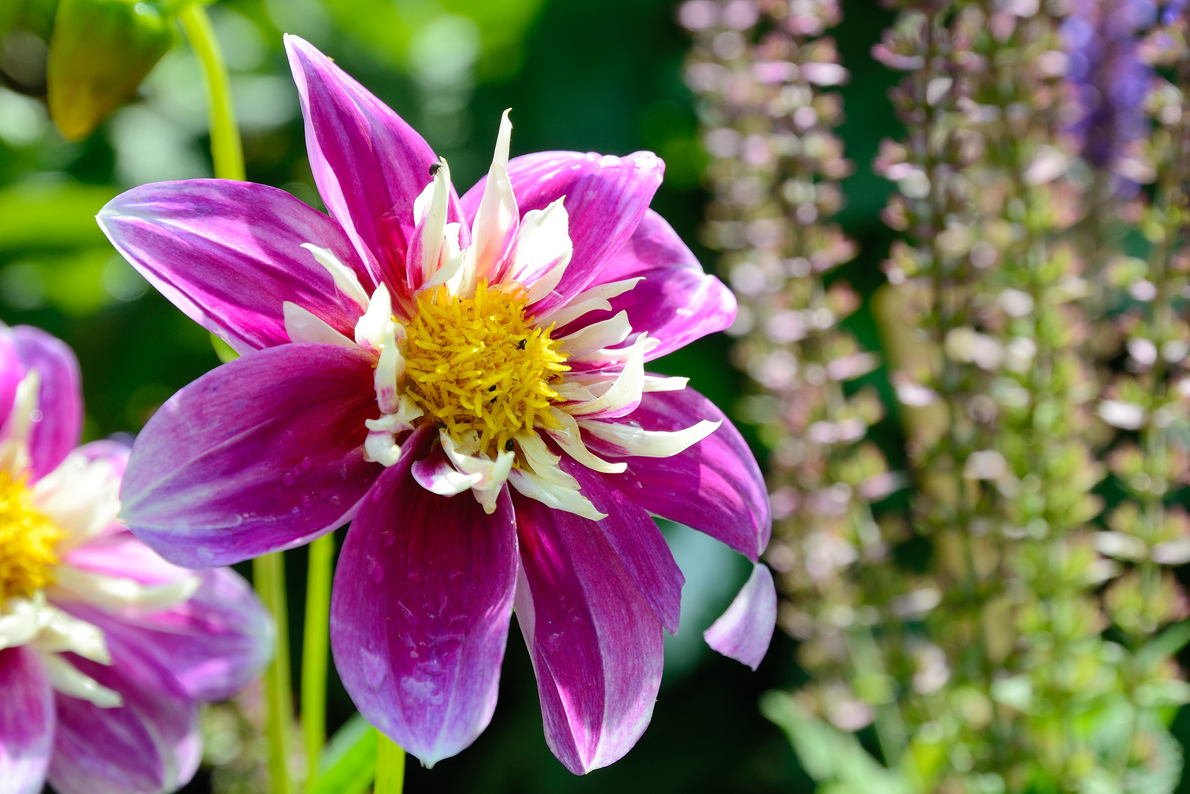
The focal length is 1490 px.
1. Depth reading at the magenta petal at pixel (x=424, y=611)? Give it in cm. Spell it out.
Twenty centimetres.
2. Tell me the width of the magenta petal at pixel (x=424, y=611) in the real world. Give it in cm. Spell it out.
Two centimetres.
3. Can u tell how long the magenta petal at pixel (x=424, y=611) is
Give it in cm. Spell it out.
Four centimetres.
